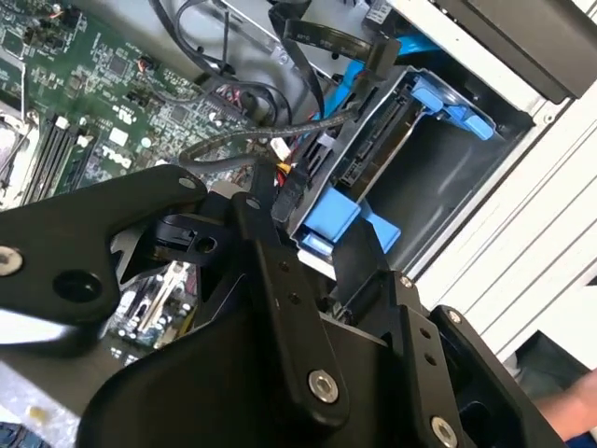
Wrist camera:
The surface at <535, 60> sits 16.5 centimeters from the camera.
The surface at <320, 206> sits 20.7 centimeters from the camera.
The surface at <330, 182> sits 20.9 centimeters from the camera.
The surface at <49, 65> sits 29.7 centimeters from the camera.
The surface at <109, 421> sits 5.2 centimeters from the camera.
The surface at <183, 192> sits 10.4 centimeters from the camera.
